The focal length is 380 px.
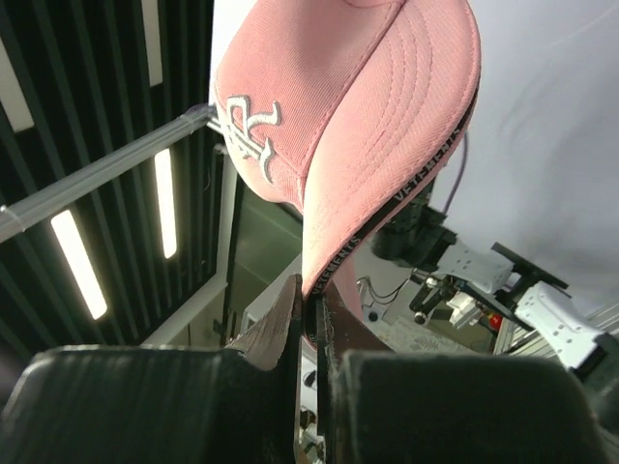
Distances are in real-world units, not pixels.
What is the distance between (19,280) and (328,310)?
8.168 feet

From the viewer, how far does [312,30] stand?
0.167 m

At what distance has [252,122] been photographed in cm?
17.8

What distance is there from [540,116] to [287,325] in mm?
602

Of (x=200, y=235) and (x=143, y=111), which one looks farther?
(x=200, y=235)

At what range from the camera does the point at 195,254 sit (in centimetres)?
365.4

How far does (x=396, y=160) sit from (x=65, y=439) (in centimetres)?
9.7

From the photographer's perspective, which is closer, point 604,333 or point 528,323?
point 604,333

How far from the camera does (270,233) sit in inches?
137.47

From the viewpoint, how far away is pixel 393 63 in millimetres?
134

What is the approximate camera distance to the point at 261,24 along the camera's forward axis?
18.2cm

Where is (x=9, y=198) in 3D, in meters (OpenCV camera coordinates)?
(-1.418, -0.176, 1.745)

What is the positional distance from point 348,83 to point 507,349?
0.970 metres

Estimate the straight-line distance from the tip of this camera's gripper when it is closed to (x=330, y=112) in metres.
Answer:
0.069

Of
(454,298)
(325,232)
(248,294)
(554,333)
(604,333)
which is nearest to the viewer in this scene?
(325,232)

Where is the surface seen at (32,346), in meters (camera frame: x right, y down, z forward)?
(-1.730, 0.680, 2.305)

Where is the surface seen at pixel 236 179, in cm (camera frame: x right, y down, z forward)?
(-66.3, -49.4, 327.9)

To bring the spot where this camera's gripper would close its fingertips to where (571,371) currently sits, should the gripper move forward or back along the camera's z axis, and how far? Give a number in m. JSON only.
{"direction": "forward", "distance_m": 0.244}

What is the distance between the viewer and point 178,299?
12.452ft

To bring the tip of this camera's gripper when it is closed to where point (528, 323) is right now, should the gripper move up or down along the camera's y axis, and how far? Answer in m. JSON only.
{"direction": "down", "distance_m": 0.109}

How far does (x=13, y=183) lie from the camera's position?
1725mm

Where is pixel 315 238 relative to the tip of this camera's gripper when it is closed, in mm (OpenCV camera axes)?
(2, -18, -26)

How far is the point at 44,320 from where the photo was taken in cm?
228.7

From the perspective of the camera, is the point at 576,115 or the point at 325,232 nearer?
the point at 325,232

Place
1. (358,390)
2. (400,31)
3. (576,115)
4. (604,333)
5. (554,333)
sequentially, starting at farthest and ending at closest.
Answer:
(576,115) > (554,333) > (604,333) > (400,31) > (358,390)

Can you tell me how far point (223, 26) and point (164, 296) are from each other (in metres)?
3.192

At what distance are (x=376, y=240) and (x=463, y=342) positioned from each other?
87.75 inches
